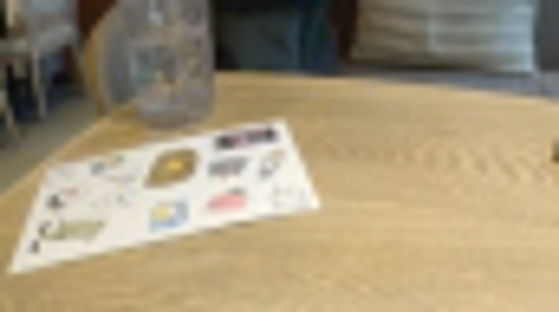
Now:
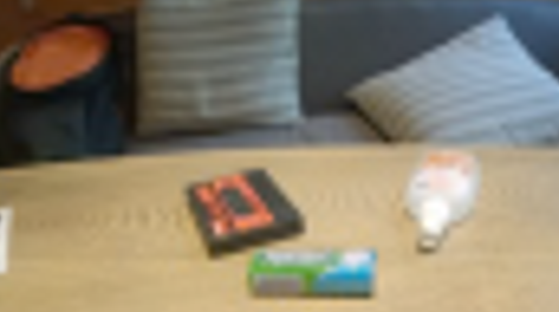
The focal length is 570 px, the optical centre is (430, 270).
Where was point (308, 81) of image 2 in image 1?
[544, 33]
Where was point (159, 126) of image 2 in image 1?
[379, 54]
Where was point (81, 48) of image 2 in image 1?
out of view
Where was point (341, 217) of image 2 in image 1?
out of view
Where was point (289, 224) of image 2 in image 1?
out of view
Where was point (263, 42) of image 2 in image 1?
out of view
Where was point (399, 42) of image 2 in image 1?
out of view
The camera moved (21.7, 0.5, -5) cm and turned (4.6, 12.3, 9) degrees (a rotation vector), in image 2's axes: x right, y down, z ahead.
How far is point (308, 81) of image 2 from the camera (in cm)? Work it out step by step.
Match in image 1: (544, 33)
Lens distortion: too large to triangulate
Depth ~ 134.3 cm
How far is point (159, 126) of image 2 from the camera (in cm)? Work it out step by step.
Match in image 1: (379, 54)
Lens distortion: too large to triangulate
Depth ~ 124.2 cm
